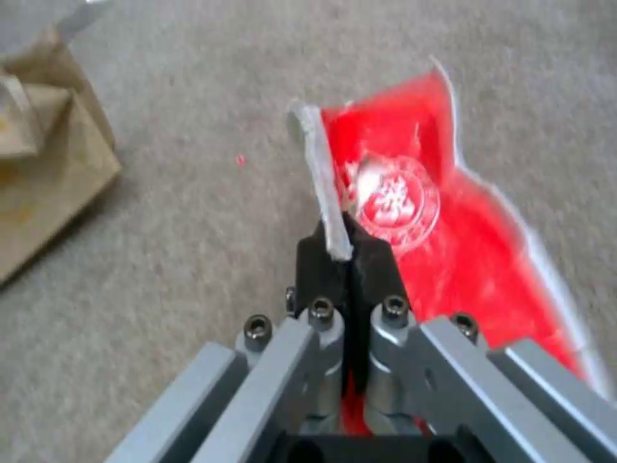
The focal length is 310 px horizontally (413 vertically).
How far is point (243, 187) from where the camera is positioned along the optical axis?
0.736 ft

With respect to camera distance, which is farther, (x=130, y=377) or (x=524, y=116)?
(x=524, y=116)

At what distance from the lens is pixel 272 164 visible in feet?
0.762

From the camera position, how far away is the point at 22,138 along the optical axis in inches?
6.70

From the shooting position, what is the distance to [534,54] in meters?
0.270

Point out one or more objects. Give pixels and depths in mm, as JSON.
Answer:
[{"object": "red wrapper", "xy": [450, 257], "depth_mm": 154}]

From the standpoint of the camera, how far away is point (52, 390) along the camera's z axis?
0.167 meters

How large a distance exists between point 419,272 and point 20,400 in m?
0.214

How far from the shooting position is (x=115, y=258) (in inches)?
8.07

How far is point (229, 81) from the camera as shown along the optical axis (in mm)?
291

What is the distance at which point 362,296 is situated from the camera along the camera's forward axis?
0.098m

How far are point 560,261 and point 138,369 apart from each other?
23.8 cm

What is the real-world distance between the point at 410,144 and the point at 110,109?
0.883ft

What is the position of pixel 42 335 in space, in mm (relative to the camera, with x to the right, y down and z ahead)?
(-157, 46, 183)

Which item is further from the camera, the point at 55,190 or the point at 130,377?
the point at 55,190

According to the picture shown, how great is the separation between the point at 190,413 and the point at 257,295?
0.395 feet

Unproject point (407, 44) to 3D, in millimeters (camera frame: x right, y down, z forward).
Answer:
(92, -133, 295)
